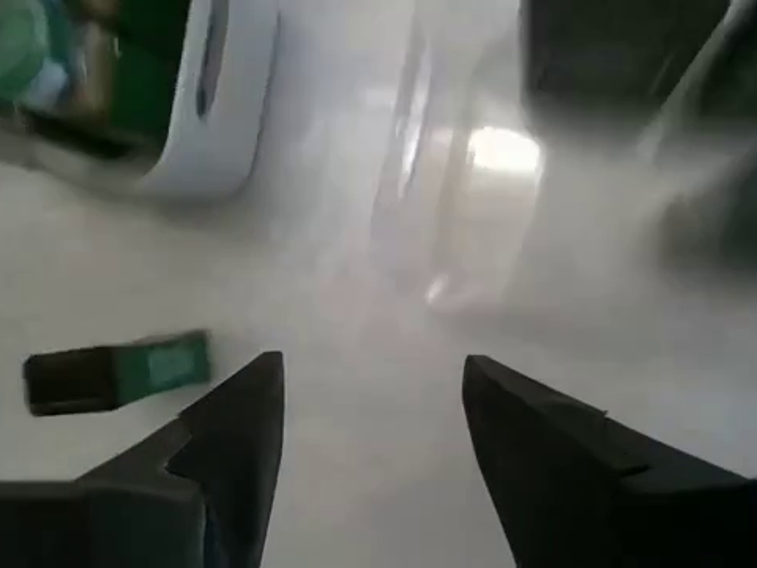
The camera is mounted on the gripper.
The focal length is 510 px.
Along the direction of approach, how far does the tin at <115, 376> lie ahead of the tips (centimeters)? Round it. 12 centimeters.
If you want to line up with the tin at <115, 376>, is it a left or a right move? Left.
